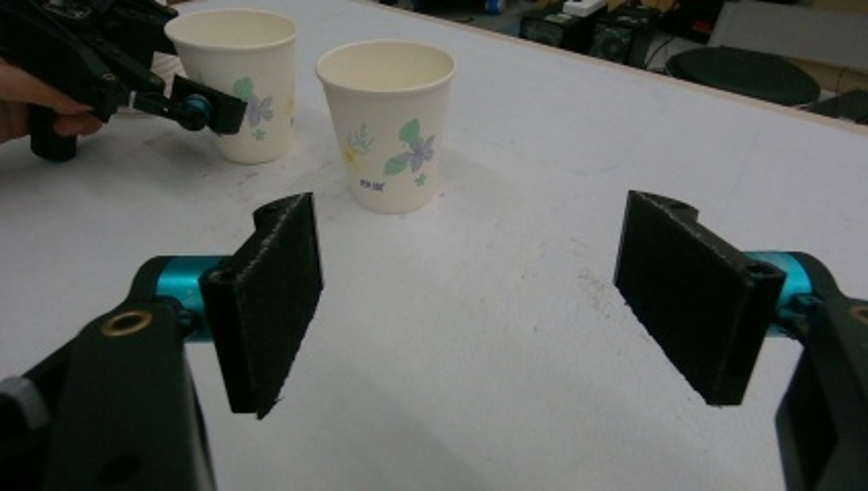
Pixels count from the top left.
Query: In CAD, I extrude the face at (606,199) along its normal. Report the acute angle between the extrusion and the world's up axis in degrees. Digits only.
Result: 0
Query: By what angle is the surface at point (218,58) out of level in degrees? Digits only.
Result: 88
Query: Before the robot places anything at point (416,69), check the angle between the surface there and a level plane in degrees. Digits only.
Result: 74
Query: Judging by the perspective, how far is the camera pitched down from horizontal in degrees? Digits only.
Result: 43
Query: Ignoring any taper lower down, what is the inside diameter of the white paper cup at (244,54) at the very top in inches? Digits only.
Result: 2.5
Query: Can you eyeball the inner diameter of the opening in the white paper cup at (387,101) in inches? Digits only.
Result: 2.5
